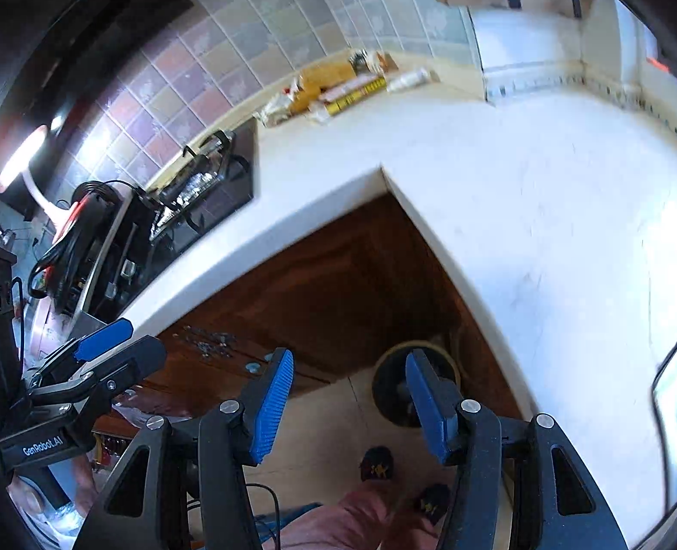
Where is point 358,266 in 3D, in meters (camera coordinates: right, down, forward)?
(0.032, -0.014, 0.418)

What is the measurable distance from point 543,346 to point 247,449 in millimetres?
159

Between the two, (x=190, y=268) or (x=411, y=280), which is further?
(x=411, y=280)

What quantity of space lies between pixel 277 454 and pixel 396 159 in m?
1.073

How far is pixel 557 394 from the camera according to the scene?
10.2cm

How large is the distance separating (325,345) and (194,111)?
73.7 centimetres

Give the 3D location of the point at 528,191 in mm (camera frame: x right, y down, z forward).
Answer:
(153, -71, 168)

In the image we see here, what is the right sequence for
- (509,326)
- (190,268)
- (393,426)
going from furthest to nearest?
(393,426)
(190,268)
(509,326)

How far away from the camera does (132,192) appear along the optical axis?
1.976 ft

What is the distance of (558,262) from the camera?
0.445ft

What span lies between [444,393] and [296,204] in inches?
9.21

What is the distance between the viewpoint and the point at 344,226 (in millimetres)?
327

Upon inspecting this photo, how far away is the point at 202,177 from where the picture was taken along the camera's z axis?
1.309 ft

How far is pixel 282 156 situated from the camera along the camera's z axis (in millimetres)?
325

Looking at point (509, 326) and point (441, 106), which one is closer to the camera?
point (509, 326)

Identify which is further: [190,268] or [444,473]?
[444,473]

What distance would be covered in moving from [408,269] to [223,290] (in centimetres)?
31.3

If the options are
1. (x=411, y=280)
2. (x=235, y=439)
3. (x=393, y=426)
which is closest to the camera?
(x=235, y=439)

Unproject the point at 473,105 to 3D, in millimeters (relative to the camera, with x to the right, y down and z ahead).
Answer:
(160, -209, 244)

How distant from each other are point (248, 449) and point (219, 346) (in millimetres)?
492

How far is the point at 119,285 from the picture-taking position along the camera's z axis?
38.7 centimetres

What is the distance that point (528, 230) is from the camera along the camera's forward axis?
155 millimetres

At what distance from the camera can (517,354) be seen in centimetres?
12.5
